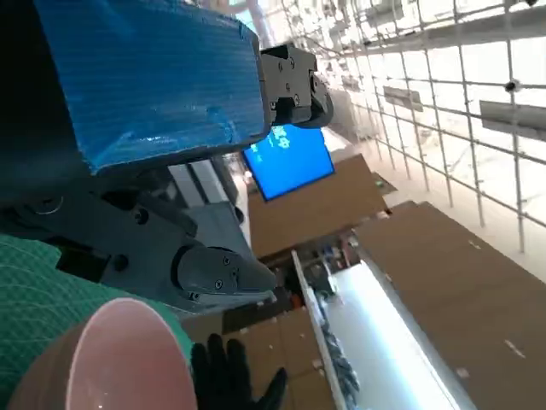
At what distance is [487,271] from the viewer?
248.6cm

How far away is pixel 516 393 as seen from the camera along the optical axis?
173.3cm

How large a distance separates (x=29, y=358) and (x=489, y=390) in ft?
7.240

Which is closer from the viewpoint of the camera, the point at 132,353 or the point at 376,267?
the point at 132,353

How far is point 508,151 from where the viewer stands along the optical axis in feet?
9.357

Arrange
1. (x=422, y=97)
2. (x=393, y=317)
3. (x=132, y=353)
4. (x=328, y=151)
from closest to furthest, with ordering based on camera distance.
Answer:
(x=132, y=353)
(x=328, y=151)
(x=393, y=317)
(x=422, y=97)

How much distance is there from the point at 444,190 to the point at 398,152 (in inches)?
35.99

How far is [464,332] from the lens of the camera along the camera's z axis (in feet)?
6.962

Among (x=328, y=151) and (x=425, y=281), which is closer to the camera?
(x=328, y=151)

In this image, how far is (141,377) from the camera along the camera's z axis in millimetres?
358

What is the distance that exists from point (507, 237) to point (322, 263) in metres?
1.784

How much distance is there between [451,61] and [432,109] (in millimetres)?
661

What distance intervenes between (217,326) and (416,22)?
3.481 m

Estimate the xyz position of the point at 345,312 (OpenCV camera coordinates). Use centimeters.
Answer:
(66.8, 95.0, 302.1)

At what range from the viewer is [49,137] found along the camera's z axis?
0.050 metres

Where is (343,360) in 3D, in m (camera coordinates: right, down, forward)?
(0.540, 1.165, 2.523)

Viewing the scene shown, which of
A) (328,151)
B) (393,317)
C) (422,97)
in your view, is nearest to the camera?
(328,151)

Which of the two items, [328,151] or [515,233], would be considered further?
[515,233]

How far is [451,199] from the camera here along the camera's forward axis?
387.3cm

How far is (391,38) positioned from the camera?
373.5 cm

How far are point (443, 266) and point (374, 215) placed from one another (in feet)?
3.839

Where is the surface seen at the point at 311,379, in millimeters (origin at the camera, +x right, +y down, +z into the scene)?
(263, 1143, 2204)

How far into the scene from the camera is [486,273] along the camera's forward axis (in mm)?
2465
